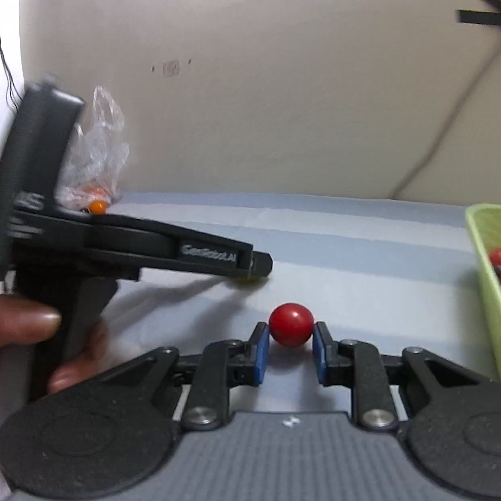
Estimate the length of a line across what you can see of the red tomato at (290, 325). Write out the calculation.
True span ≈ 2.2 cm
Edges: (286, 346), (295, 303)
Span in pixels = √((295 - 286)² + (346 - 303)²) = 44 px
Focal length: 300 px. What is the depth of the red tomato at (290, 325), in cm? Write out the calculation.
Distance from the camera = focal length × true span / span in pixels = 300 × 2.2 / 44 = 15.0 cm
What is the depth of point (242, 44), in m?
0.34
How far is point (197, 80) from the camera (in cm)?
38.2
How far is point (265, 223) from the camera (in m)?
0.34
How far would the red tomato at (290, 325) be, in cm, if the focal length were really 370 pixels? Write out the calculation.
Distance from the camera = focal length × true span / span in pixels = 370 × 2.2 / 44 = 18.5 cm
